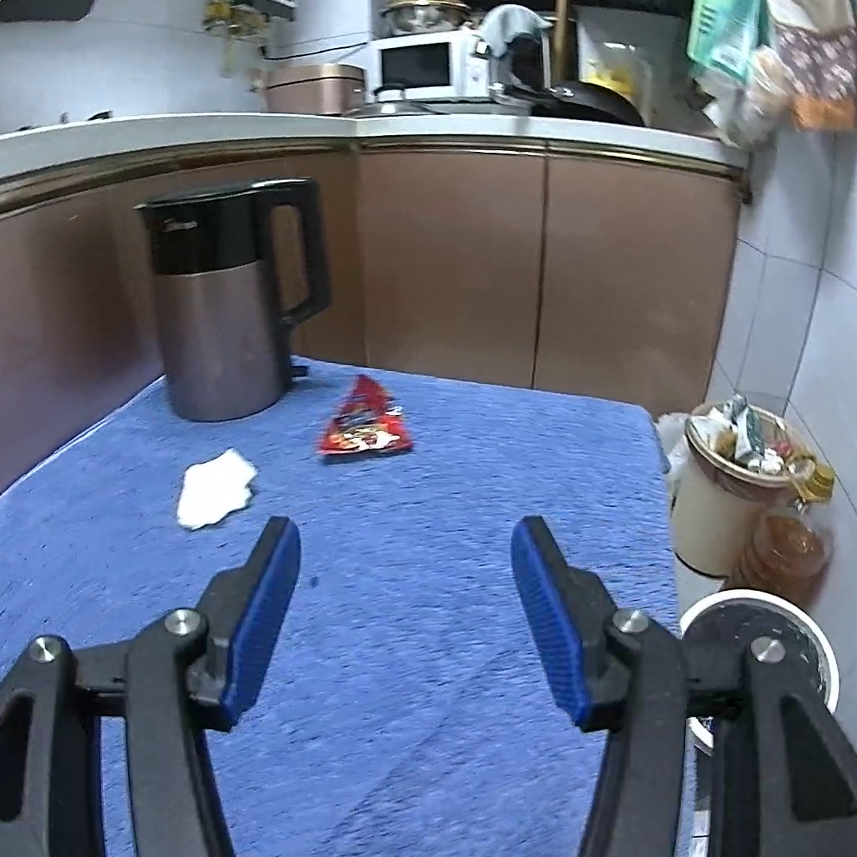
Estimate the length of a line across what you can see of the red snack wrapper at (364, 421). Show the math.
Real size: about 6.9 cm
Edges: (362, 375), (366, 452)
Size in pixels = sqrt((366 - 362)^2 + (452 - 375)^2) = 77 px
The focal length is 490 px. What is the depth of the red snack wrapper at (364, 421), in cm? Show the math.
Distance = focal length * real size / size in pixels = 490 * 6.9 / 77 = 43.9 cm
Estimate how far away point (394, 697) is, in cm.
23.1
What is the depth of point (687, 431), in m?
0.805
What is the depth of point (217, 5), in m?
1.063
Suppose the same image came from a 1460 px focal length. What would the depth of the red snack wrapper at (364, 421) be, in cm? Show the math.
Distance = focal length * real size / size in pixels = 1460 * 6.9 / 77 = 130.8 cm
